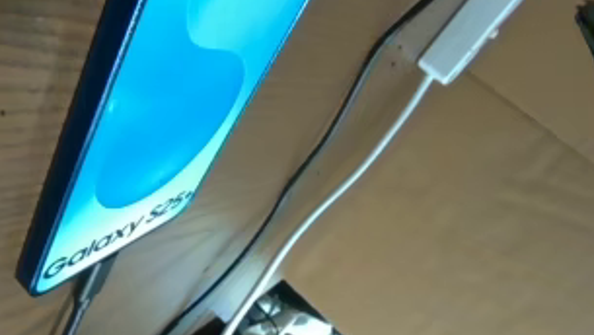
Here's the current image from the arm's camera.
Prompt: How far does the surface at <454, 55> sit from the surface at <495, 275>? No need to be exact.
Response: The distance is about 52 cm.

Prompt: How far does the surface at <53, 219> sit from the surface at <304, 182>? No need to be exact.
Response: The distance is about 33 cm.

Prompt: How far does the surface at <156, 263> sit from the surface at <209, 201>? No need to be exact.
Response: The distance is about 4 cm.

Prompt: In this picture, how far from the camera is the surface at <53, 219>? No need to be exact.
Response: 15 cm, roughly.

